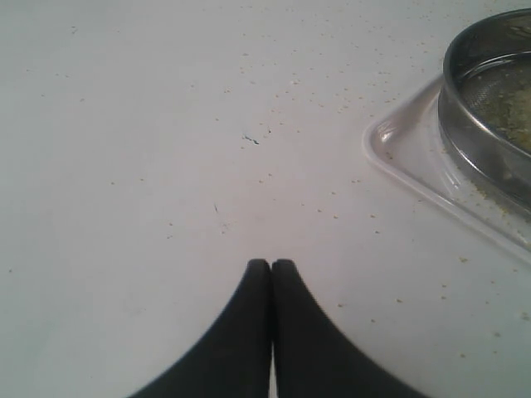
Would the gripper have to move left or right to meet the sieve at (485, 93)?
Right!
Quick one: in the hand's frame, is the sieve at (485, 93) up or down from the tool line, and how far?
Move 2.2 centimetres up.
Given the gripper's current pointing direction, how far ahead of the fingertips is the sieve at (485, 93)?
23.2 centimetres from the fingertips.
